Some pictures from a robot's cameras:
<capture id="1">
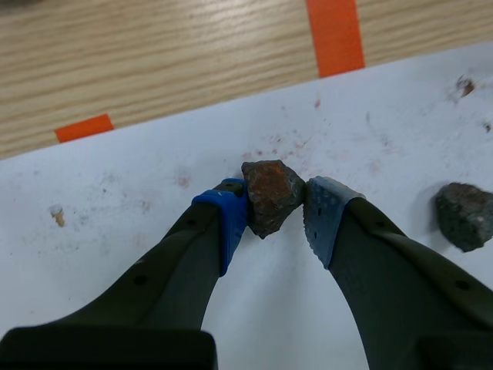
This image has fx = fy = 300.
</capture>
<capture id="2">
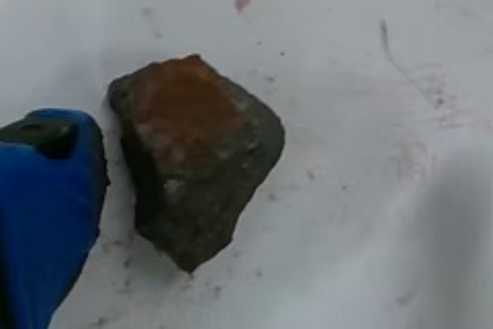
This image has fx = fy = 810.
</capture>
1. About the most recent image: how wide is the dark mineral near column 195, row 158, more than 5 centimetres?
no
